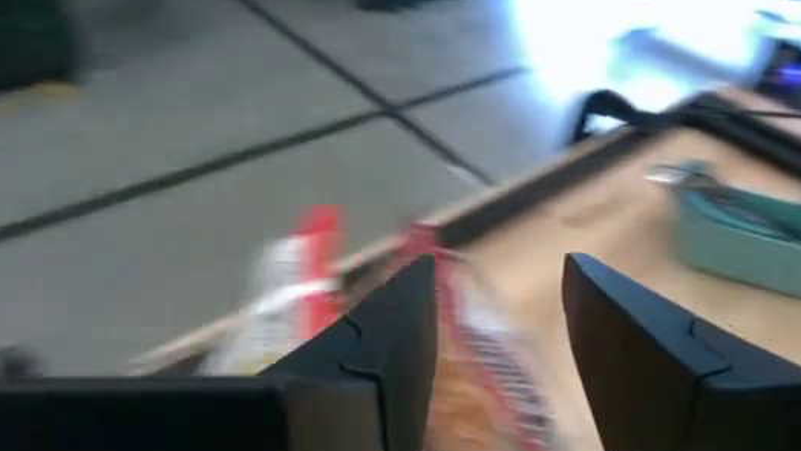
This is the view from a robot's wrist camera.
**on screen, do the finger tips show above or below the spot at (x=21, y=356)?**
above

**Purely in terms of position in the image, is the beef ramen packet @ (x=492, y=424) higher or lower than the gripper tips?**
lower

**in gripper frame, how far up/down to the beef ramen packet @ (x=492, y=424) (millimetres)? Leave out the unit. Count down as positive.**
81

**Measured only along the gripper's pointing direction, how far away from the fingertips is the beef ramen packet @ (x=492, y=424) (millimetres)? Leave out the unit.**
39

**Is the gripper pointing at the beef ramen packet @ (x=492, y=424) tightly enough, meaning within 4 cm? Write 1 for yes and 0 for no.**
0

